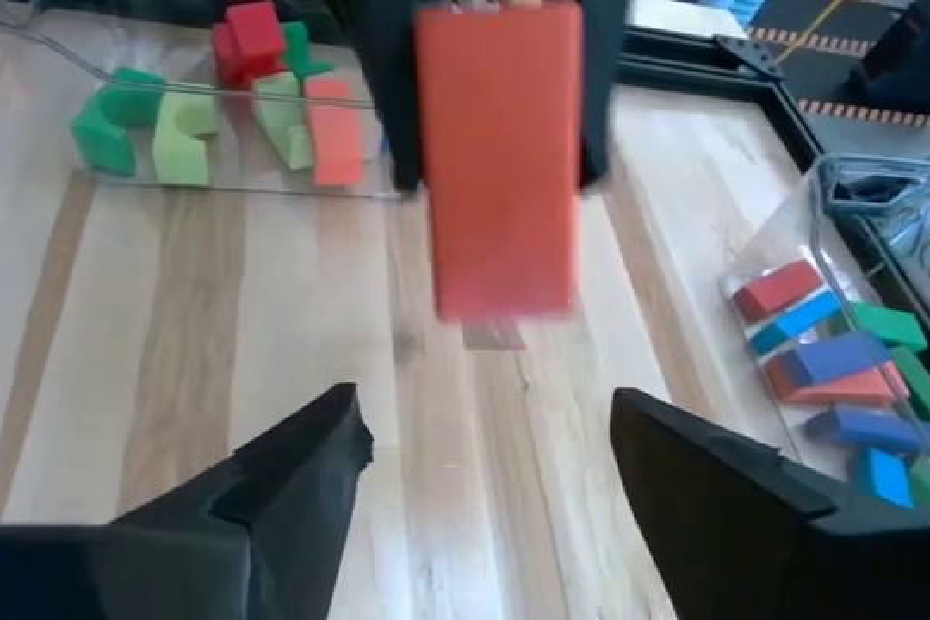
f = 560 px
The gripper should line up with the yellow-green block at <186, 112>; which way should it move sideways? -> left
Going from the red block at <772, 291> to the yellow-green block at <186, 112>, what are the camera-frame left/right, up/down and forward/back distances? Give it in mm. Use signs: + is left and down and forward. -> 400, -112, -48
